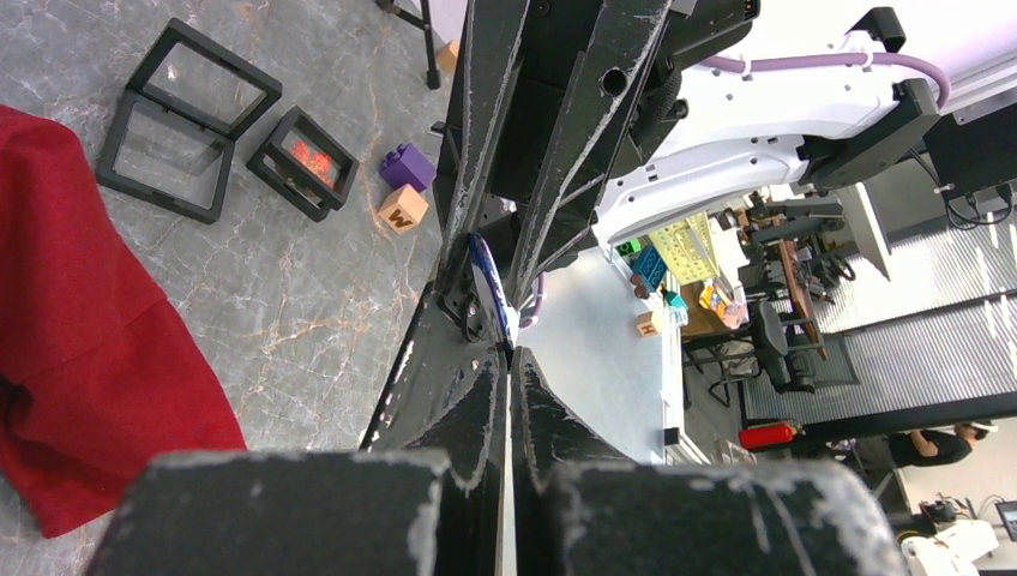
Input: distance from camera to the red cloth at (x=110, y=390) in cm?
Output: 22.6
Input: distance from camera to the purple block at (x=408, y=168) in cm?
Output: 49.4
Input: Quick check: width of the purple block at (x=408, y=168) in cm?
Output: 4.9
